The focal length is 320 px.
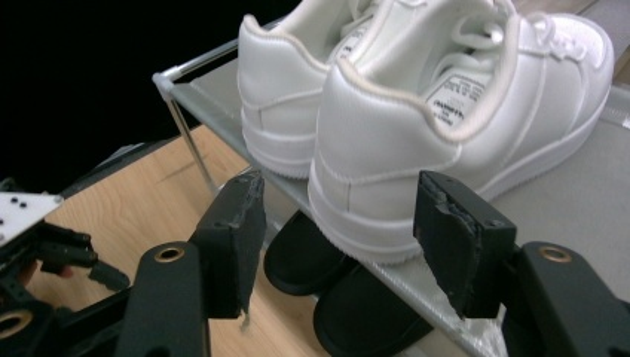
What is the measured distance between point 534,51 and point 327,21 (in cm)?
15.0

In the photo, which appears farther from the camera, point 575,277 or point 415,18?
point 415,18

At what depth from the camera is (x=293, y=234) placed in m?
0.39

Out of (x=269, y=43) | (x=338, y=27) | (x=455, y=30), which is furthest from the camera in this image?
(x=338, y=27)

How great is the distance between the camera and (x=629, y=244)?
0.626 feet

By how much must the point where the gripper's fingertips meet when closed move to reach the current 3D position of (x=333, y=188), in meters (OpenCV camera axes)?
(0.001, -0.001, 0.049)

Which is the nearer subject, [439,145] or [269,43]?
[439,145]

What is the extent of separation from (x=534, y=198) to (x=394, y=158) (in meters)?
0.14

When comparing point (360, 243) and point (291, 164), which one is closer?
point (360, 243)

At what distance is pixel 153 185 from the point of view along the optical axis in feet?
1.64

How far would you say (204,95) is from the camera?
31.6 centimetres

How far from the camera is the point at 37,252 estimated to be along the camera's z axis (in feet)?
1.00

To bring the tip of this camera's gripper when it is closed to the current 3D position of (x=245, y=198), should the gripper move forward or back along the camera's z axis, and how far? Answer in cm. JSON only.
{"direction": "back", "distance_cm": 2.8}

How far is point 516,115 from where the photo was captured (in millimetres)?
151

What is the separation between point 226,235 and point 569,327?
6.4cm

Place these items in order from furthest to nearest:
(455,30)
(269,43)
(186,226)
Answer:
(186,226)
(455,30)
(269,43)

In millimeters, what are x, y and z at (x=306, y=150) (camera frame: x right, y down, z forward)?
(-5, -17, 210)

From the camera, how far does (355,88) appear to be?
0.13 m

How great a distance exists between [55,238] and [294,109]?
0.965 feet

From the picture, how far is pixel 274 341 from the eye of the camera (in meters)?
0.35

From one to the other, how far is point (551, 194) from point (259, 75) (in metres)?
0.21

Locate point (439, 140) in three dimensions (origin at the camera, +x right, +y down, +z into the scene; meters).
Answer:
(0.053, -0.016, 0.138)

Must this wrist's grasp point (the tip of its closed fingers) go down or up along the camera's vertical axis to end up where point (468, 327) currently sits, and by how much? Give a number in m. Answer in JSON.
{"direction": "down", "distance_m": 0.067}

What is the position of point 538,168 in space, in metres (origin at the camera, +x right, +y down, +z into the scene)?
(0.148, -0.006, 0.212)

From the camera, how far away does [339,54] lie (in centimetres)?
24.4

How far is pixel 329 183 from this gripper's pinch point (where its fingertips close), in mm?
50

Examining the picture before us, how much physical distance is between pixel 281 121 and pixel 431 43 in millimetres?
102
